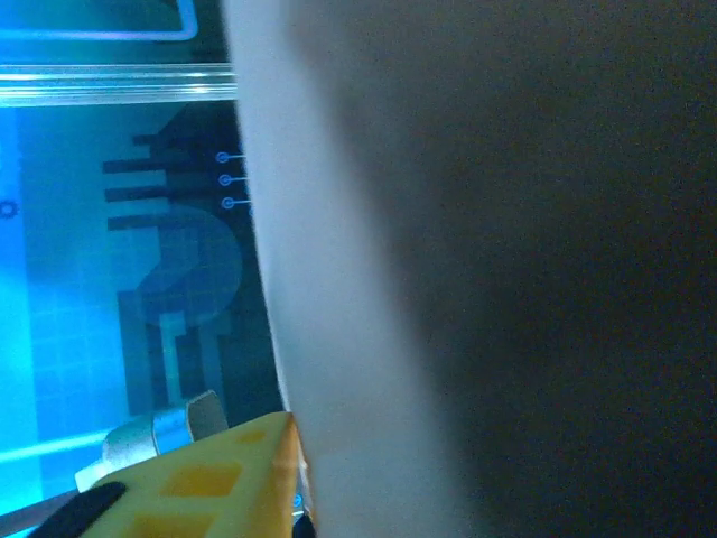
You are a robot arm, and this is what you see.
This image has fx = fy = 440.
Q1. Find the depth of the surface at 74,364. Give it in mm. Roughly is fine.
A1. Roughly 591 mm.

Q2. Find the depth of the surface at 184,141. Give it in mm. Roughly is fine.
A2. Roughly 666 mm.

Q3. Find the depth of the surface at 89,426. Give it in mm. Roughly is fine.
A3. Roughly 584 mm.

Q4. Find the depth of the surface at 35,254. Give it in mm. Roughly is fine.
A4. Roughly 600 mm.

Q5. Find the depth of the surface at 127,402. Give it in mm. Roughly is fine.
A5. Roughly 599 mm.

